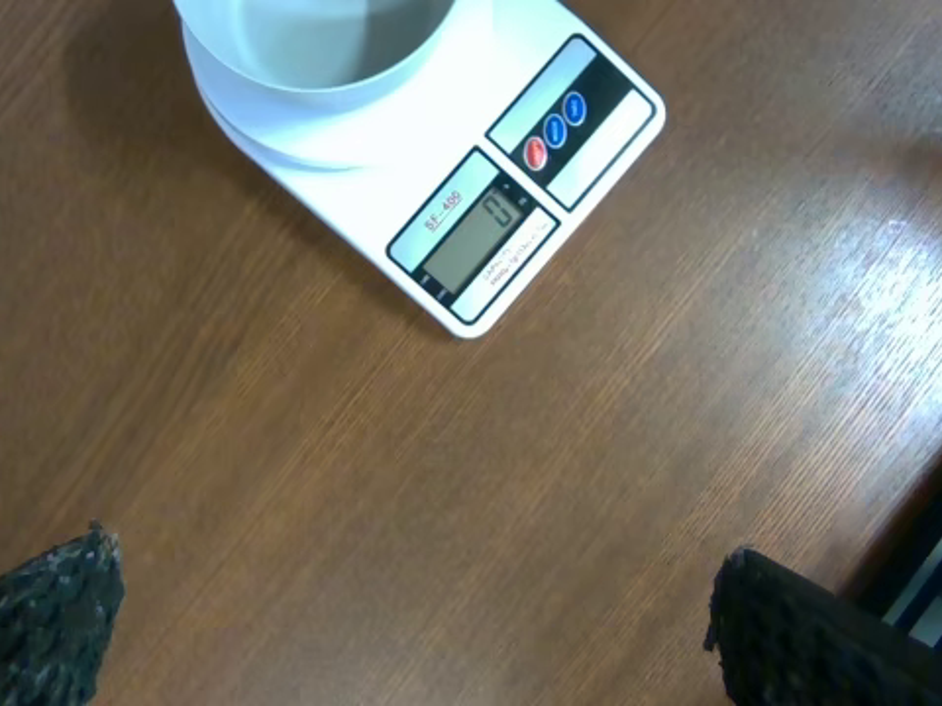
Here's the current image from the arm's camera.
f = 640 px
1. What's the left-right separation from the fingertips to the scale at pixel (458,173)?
1.5 cm to the right
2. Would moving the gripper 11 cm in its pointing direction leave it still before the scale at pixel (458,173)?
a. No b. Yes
b
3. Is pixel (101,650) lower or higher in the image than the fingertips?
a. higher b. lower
b
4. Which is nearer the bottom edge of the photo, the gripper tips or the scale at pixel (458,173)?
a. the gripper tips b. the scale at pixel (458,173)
a
